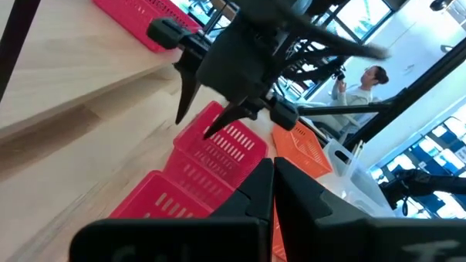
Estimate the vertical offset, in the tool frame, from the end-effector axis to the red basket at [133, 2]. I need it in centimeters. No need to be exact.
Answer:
up: 10 centimeters
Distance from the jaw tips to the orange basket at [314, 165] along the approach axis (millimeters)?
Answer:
295 millimeters
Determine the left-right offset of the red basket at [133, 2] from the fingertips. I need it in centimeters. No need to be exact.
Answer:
left: 18 centimeters
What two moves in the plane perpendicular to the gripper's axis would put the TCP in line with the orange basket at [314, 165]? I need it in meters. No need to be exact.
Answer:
right: 0.10 meters, then down: 0.16 meters
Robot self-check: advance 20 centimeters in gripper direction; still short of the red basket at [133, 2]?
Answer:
yes
